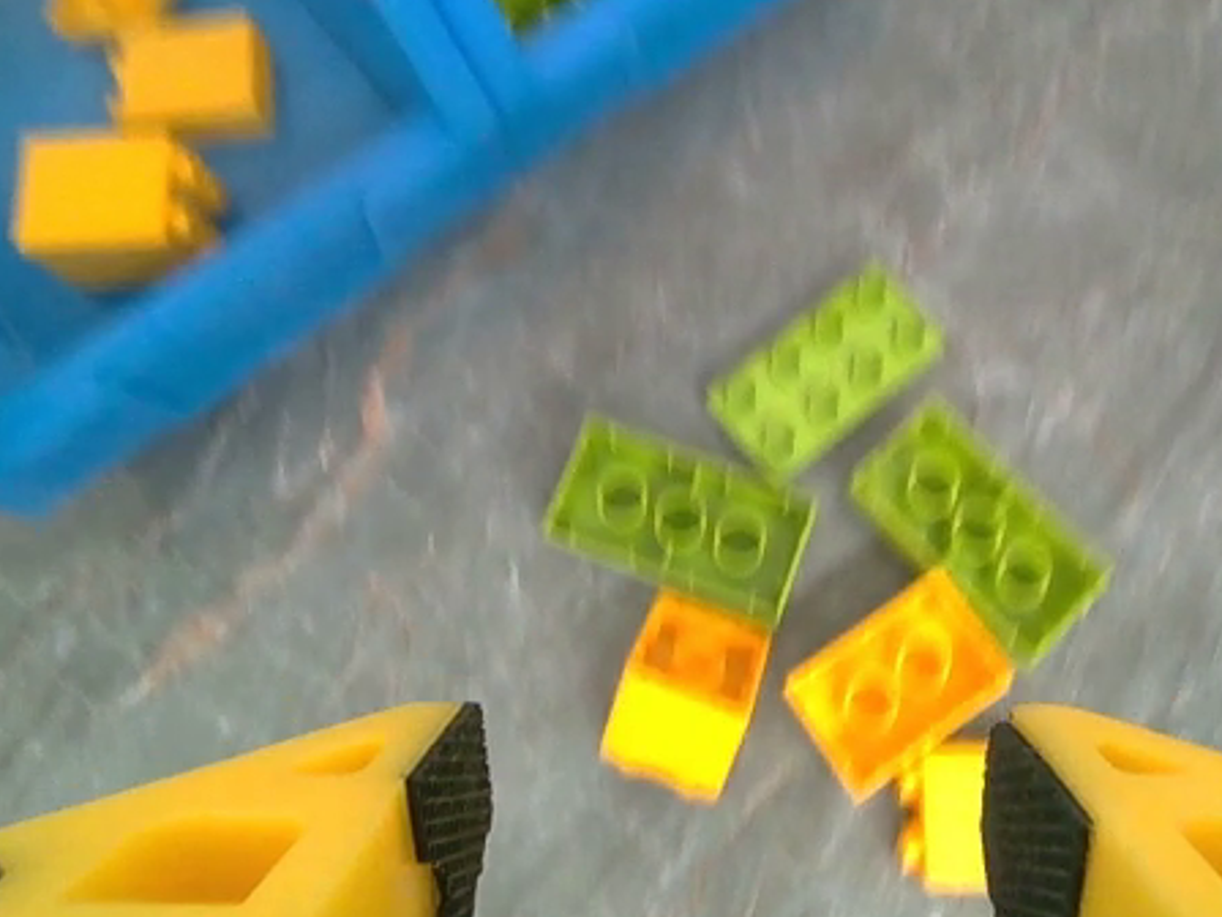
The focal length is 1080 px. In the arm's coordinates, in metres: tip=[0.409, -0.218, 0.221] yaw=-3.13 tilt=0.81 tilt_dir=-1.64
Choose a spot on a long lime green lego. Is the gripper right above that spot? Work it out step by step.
Long lime green lego: at (852, 353)
Spot straight below the gripper: (682, 749)
Gap right in the image ≈ 0.047 m
Gap up in the image ≈ 0.104 m
Image right, in the arm's axes = (cos(yaw), sin(yaw)) = (cos(-3.13), sin(-3.13)) = (-1.000, -0.012)
Image up, in the arm's axes = (-sin(yaw), cos(yaw)) = (0.012, -1.000)
Move = gap right × image right + gap up × image up = 0.047 × (-1.000, -0.012) + 0.104 × (0.012, -1.000) = (-0.046, -0.105) m
Target = tip + move = (0.409, -0.218) + (-0.046, -0.105) = (0.363, -0.323) m
Distance to move = √((-0.046)² + (-0.105)²) = 0.115 m
Lined up (within 0.02 m)? 0.115 ≥ 0.02, so no
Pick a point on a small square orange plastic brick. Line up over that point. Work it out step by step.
Small square orange plastic brick: at (917, 667)
Spot straight below the gripper: (682, 749)
Gap right in the image ≈ 0.059 m
Gap up in the image ≈ 0.018 m
Image right, in the arm's axes = (cos(yaw), sin(yaw)) = (cos(-3.13), sin(-3.13)) = (-1.000, -0.012)
Image up, in the arm's axes = (-sin(yaw), cos(yaw)) = (0.012, -1.000)
Move = gap right × image right + gap up × image up = 0.059 × (-1.000, -0.012) + 0.018 × (0.012, -1.000) = (-0.059, -0.019) m
Target = tip + move = (0.409, -0.218) + (-0.059, -0.019) = (0.350, -0.237) m
Distance to move = √((-0.059)² + (-0.019)²) = 0.062 m
Lined up already (within 0.02 m)? 0.062 ≥ 0.02, so no
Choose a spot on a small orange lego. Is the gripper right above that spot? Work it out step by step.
Small orange lego: at (688, 691)
Spot straight below the gripper: (682, 749)
Gap right in the image ≈ 0.002 m
Gap up in the image ≈ 0.013 m
Image right, in the arm's axes = (cos(yaw), sin(yaw)) = (cos(-3.13), sin(-3.13)) = (-1.000, -0.012)
Image up, in the arm's axes = (-sin(yaw), cos(yaw)) = (0.012, -1.000)
Move = gap right × image right + gap up × image up = 0.002 × (-1.000, -0.012) + 0.013 × (0.012, -1.000) = (-0.002, -0.013) m
Target = tip + move = (0.409, -0.218) + (-0.002, -0.013) = (0.407, -0.231) m
Distance to move = √((-0.002)² + (-0.013)²) = 0.013 m
Lined up (within 0.02 m)? 0.013 < 0.02, so yes
